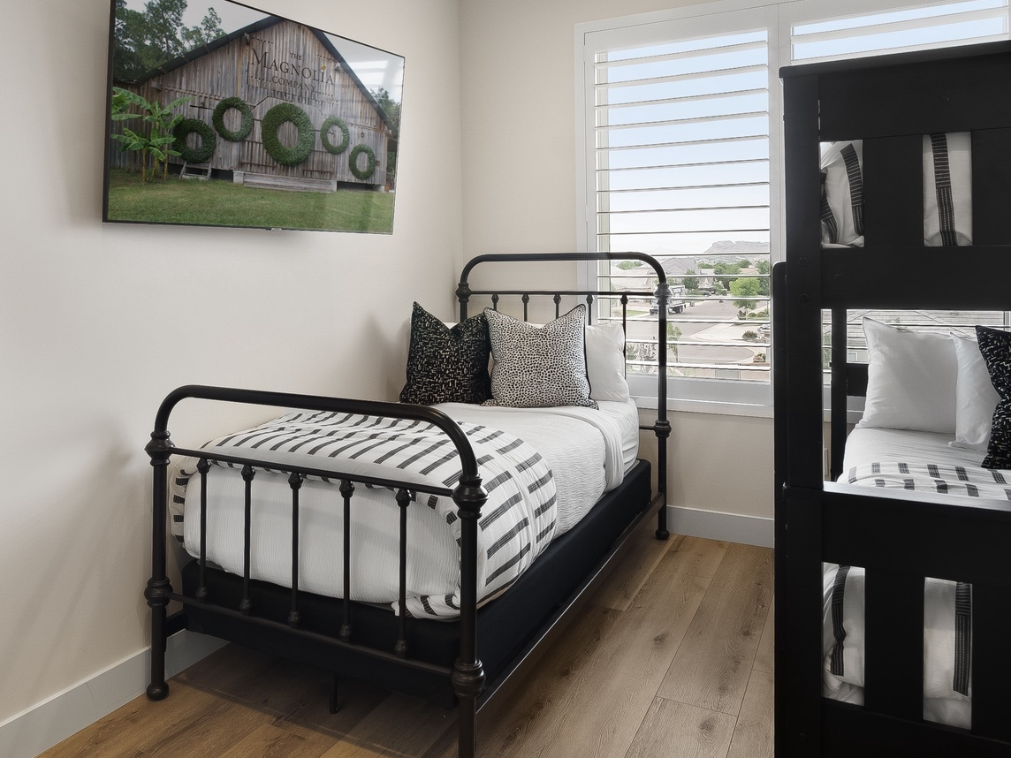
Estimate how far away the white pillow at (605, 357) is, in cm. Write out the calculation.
Edge pixels: (602, 323), (610, 401)
True size ~ 31.3 cm
Size in the image = sqrt((610 - 602)**2 + (401 - 323)**2) = 78 px
Focal length ~ 820 px
Distance from the camera = focal length * true size / size in the image = 820 * 31.3 / 78 = 329.1 cm
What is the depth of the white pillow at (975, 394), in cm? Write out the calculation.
Edge pixels: (976, 337), (974, 449)
True size ~ 34.4 cm
Size in the image = sqrt((976 - 974)**2 + (449 - 337)**2) = 112 px
Distance from the camera = focal length * true size / size in the image = 820 * 34.4 / 112 = 251.9 cm
